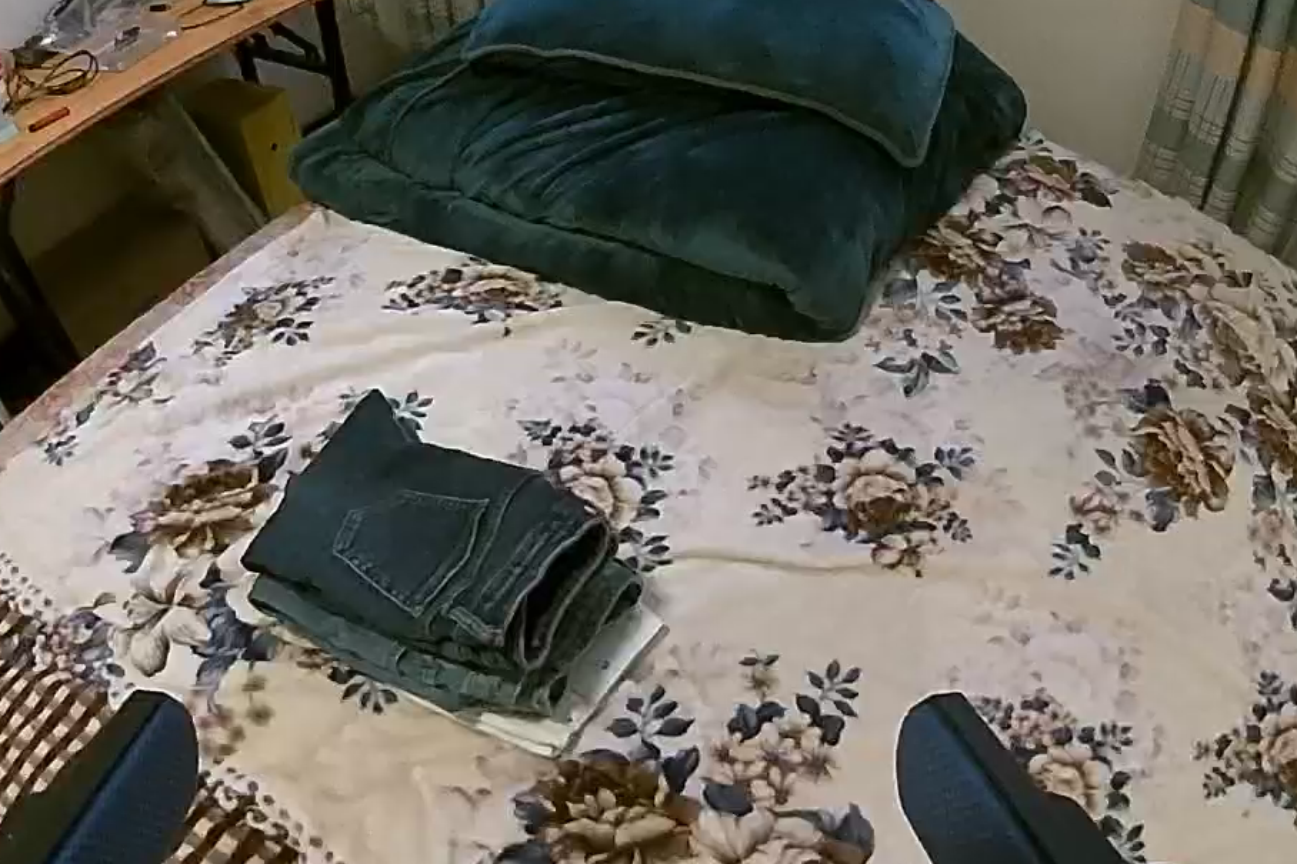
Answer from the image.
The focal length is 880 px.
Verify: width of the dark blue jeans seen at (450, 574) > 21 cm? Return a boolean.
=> True
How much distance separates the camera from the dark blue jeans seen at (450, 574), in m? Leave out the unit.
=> 0.671
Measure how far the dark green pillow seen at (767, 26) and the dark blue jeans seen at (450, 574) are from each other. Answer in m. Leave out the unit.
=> 0.867
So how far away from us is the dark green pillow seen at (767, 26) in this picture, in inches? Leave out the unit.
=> 42.0
